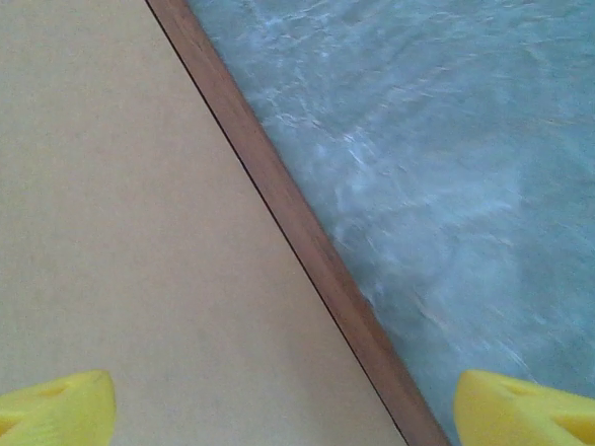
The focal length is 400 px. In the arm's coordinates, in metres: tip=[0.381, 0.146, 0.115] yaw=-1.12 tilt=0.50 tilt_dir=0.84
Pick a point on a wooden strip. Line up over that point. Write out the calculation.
Wooden strip: at (333, 283)
Going straight down, the gripper lands at: (325, 314)
Offset right in the image ≈ 0.005 m
Offset up in the image ≈ 0.015 m
Image right, in the arm's axes = (cos(yaw), sin(yaw)) = (cos(-1.12), sin(-1.12)) = (0.436, -0.900)
Image up, in the arm's axes = (-sin(yaw), cos(yaw)) = (0.900, 0.436)
Move = offset right × image right + offset up × image up = 0.005 × (0.436, -0.900) + 0.015 × (0.900, 0.436) = (0.016, 0.002) m
Goal = tip + move = (0.381, 0.146) + (0.016, 0.002) = (0.397, 0.148) m
Distance to move = √(0.016² + 0.002²) = 0.016 m
Lined up before moving (within 0.02 m)? 0.016 < 0.02, so yes
